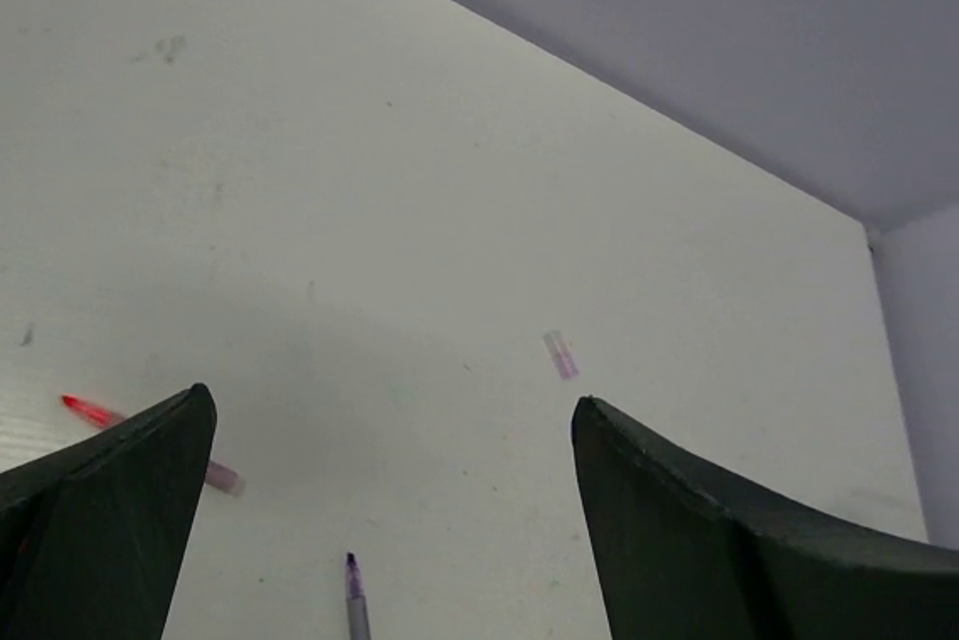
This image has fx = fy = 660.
Q1. Should the red pen near column 221, row 477 be slid right or left to be centred horizontally, assuming the camera doesn't move?
A1. right

Q2. As seen from the wrist camera, should the grey pen near column 355, row 593 be pushed left or right so that it lines up with the gripper?
A2. right

Q3. I need the image direction: is the red pen near column 221, row 477 up or down from the grey pen near column 355, row 593 in this shot?
A3. up

